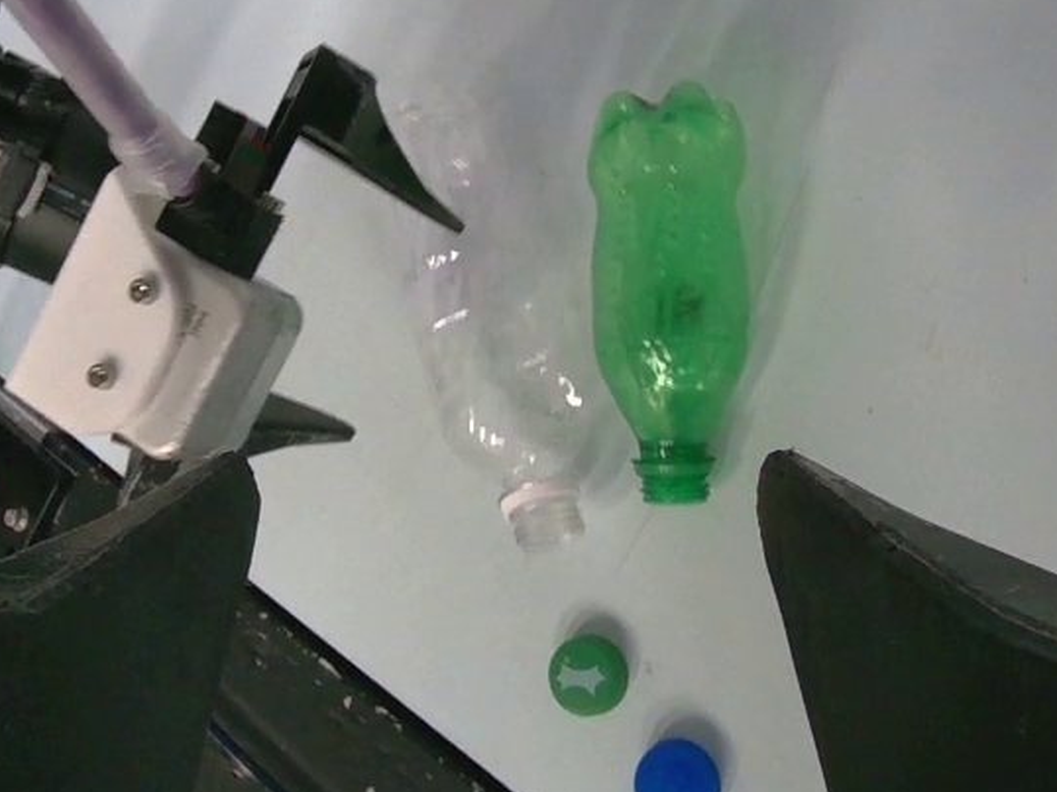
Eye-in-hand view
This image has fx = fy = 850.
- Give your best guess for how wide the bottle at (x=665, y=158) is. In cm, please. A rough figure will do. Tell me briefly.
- A grasp on the bottle at (x=665, y=158) requires a jaw opening of about 6 centimetres.
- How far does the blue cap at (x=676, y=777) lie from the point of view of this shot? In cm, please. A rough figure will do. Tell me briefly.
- Looking through the camera, the blue cap at (x=676, y=777) is about 30 centimetres away.
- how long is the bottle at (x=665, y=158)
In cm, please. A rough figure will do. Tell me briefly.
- End to end, the bottle at (x=665, y=158) spans about 15 centimetres.
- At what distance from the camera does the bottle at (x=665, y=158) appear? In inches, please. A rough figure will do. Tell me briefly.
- The range from the camera to the bottle at (x=665, y=158) is 12 inches.
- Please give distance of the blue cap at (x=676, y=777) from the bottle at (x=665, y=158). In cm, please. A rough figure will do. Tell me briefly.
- The 3D distance between the blue cap at (x=676, y=777) and the bottle at (x=665, y=158) comes to 23 centimetres.
